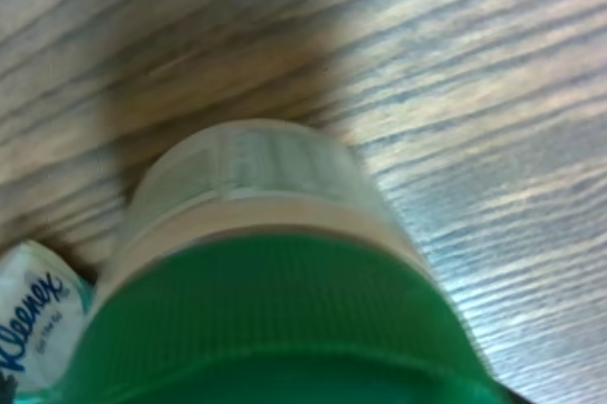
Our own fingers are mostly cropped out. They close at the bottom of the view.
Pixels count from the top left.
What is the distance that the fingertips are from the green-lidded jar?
4.3 centimeters

